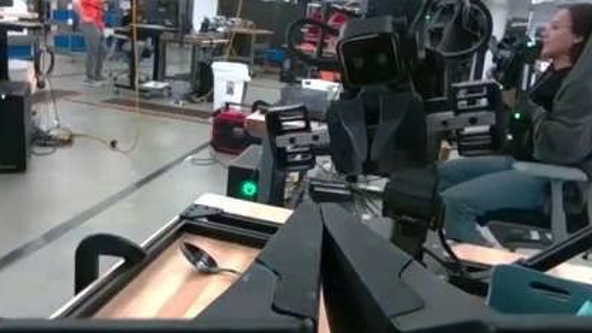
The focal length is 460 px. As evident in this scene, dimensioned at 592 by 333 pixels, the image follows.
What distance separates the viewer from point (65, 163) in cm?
346.9

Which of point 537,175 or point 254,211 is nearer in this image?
point 254,211

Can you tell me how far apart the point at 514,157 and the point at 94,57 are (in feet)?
15.508

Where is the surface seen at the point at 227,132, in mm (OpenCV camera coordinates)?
(-596, -295, 3931)

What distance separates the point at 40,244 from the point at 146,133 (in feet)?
7.290

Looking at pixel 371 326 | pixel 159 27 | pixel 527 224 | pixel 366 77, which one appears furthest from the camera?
pixel 159 27

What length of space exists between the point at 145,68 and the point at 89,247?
17.330 ft

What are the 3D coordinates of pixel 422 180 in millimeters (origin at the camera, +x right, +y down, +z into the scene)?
(184, 20, 679)

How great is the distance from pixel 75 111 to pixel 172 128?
1.149 metres

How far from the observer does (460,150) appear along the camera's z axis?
0.367 meters

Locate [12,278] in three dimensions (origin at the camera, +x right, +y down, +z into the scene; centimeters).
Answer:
(-128.5, 50.6, 203.4)

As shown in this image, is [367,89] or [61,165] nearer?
[367,89]

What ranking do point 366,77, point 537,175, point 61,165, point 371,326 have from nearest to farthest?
point 371,326 < point 366,77 < point 537,175 < point 61,165

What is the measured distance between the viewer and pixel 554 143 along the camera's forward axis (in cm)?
175.4

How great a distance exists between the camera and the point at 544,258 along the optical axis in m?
0.664

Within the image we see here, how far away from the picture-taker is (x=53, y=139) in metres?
3.849

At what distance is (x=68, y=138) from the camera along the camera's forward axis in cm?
391.1

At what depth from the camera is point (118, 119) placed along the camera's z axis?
482.3 cm

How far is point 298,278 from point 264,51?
17.528 ft

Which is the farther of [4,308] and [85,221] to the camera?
[85,221]

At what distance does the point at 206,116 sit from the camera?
5215 millimetres

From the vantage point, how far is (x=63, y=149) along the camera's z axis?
377.1cm

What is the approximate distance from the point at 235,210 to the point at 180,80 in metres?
5.006
